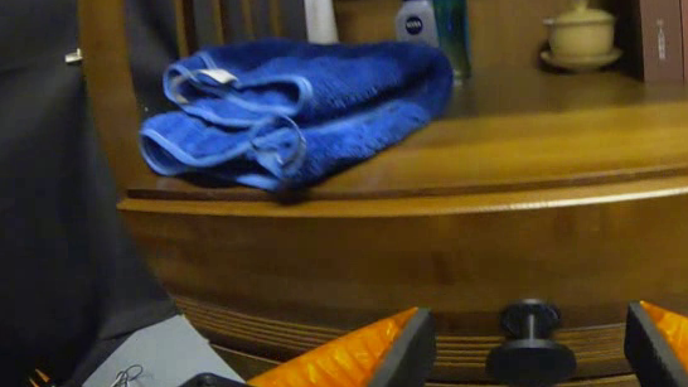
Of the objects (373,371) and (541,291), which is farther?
(541,291)

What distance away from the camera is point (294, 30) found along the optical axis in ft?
1.490

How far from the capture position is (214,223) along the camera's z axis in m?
0.215

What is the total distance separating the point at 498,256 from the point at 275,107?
5.77 inches

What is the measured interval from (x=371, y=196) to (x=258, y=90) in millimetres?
118

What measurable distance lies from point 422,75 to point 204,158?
158mm

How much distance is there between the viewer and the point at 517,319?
15.4cm

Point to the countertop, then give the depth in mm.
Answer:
(670, 134), 149 mm

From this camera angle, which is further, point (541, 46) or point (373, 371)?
point (541, 46)

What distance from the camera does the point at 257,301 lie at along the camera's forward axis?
0.233 m

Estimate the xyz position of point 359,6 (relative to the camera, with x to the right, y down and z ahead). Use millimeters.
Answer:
(2, -264, 479)

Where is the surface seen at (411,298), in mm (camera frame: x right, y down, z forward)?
(27, 54, 180)

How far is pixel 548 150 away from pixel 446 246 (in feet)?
0.236

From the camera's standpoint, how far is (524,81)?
0.331 meters

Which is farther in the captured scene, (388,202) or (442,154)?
(442,154)

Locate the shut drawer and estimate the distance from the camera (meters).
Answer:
(532, 266), 0.149 meters

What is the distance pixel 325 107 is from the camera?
0.213 metres

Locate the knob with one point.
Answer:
(531, 342)

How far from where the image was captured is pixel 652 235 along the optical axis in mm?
122

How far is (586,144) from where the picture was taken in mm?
168
